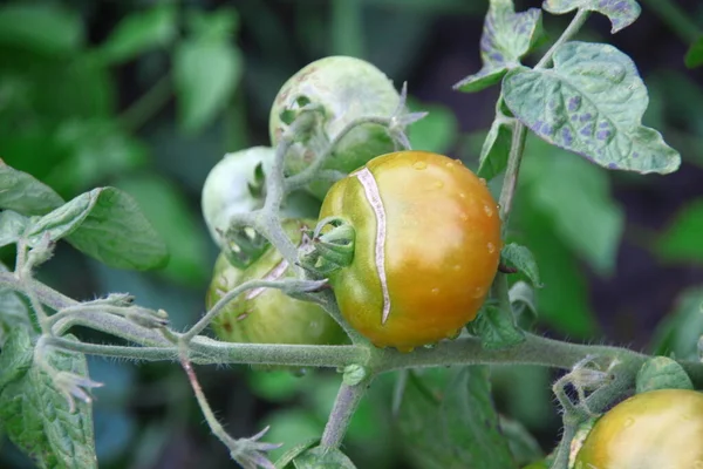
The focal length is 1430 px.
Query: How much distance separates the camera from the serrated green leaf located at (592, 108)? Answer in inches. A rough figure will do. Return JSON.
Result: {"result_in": 17}
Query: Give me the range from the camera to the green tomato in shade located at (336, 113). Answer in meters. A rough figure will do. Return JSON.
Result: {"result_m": 0.48}
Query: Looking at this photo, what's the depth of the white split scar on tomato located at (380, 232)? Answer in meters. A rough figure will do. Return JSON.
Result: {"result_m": 0.41}
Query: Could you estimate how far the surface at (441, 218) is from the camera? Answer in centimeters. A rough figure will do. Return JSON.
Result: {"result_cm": 41}
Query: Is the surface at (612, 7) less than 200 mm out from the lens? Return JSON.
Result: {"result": false}
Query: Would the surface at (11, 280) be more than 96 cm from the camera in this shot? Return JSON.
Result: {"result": false}
